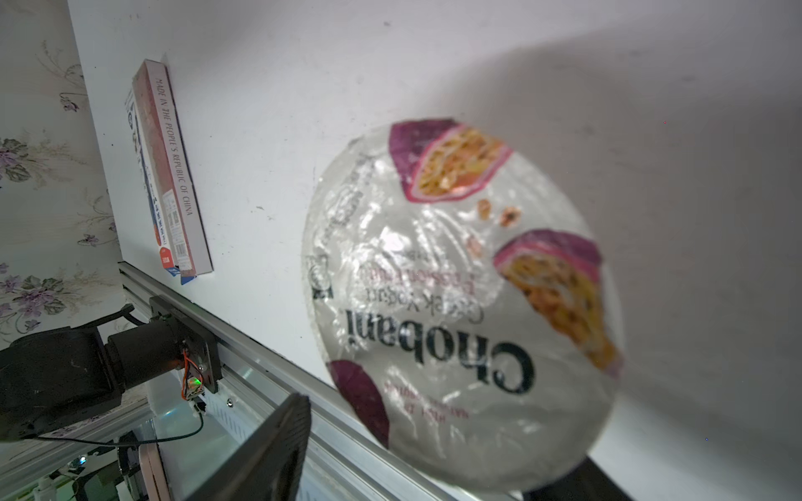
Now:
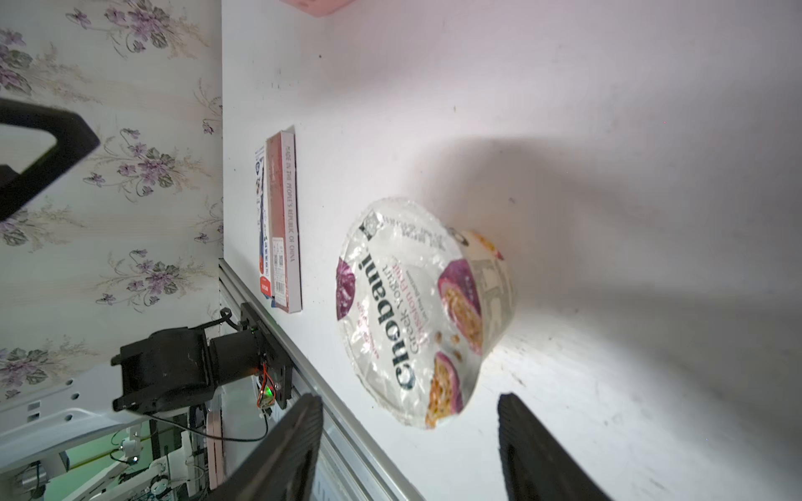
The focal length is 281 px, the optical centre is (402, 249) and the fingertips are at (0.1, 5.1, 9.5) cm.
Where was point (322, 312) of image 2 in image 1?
[237, 261]
